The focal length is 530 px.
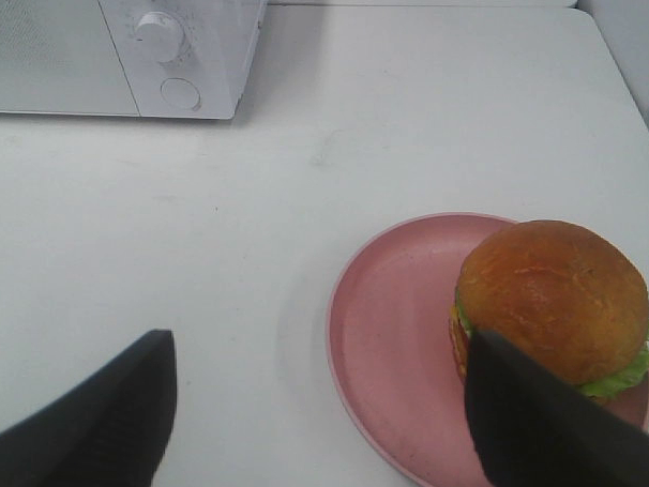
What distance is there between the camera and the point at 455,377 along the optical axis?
359 mm

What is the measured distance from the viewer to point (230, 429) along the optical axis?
347 mm

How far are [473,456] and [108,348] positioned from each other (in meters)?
0.255

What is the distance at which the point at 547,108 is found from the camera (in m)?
0.540

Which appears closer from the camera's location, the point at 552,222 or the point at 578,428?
the point at 578,428

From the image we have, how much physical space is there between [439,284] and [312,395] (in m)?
0.126

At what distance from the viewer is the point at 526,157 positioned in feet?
1.625

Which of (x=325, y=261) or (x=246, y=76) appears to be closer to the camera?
(x=325, y=261)

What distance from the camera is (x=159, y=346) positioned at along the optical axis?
0.344 ft

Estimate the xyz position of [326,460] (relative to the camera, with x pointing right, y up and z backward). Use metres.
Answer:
(0.001, -0.133, -0.334)

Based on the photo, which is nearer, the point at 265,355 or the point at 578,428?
the point at 578,428

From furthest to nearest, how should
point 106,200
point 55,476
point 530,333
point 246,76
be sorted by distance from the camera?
point 246,76, point 106,200, point 530,333, point 55,476

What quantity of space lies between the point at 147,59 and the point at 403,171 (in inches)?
9.73

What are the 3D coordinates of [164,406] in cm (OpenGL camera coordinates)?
(-3.2, -3.3, -11.0)

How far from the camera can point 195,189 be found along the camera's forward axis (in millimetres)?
479

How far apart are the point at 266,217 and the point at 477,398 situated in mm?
355

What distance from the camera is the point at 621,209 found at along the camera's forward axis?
1.491 ft

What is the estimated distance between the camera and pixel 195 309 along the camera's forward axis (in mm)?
402

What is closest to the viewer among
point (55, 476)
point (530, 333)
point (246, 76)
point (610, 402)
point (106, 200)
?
point (55, 476)

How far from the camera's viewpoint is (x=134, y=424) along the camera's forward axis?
9.4 centimetres

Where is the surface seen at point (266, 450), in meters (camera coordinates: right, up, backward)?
(-0.036, -0.129, -0.339)

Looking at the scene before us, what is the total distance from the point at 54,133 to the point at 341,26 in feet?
1.134

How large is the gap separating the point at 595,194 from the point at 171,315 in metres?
0.367
